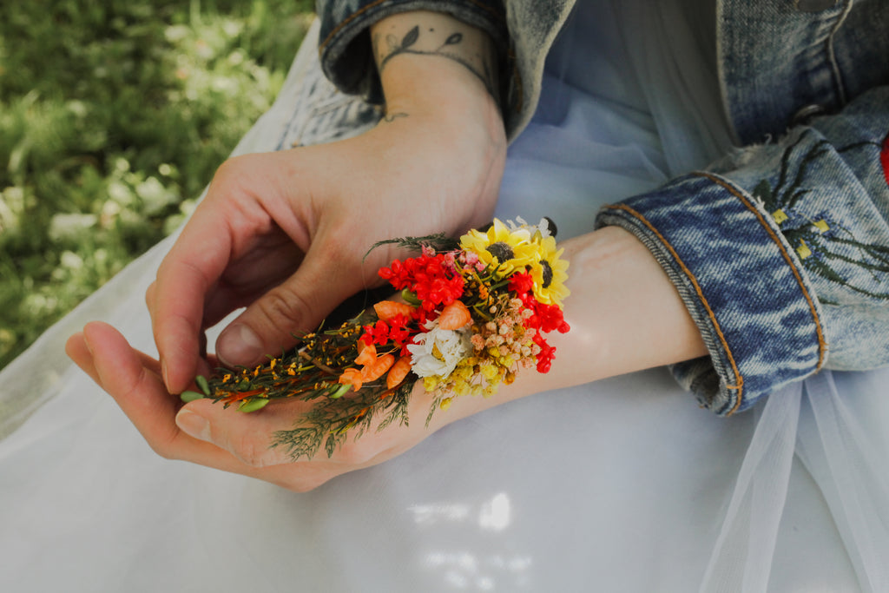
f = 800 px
The width across the floral bracelet works out to 6 cm.
At full length, the floral bracelet measures close to 14 cm.
The distance of the embroidered denim cuff at (730,287) from the floral bracelet at (416,336) is about 12 cm.
The camera's distance to the embroidered denim cuff at (730,287) comes out to 30 cm.
The distance between the lens and the floral bracelet is 27 cm.
